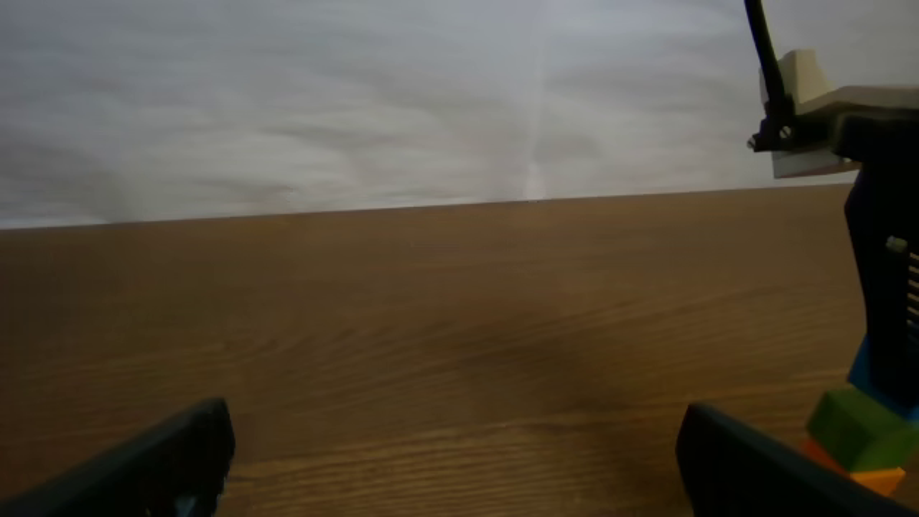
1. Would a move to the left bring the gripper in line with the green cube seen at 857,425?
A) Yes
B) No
B
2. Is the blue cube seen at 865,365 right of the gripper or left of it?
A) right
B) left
A
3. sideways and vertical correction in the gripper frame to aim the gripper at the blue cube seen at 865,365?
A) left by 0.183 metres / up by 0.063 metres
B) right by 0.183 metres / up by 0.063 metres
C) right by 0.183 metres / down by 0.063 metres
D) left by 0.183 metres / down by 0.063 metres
C
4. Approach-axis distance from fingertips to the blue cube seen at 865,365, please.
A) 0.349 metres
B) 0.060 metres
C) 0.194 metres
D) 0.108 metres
D
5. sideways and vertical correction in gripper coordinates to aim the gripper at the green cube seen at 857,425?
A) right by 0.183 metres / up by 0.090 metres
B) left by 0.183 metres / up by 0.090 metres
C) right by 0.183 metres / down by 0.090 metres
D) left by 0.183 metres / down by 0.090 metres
C
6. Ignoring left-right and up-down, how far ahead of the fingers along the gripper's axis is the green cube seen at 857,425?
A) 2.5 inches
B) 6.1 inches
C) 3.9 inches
C
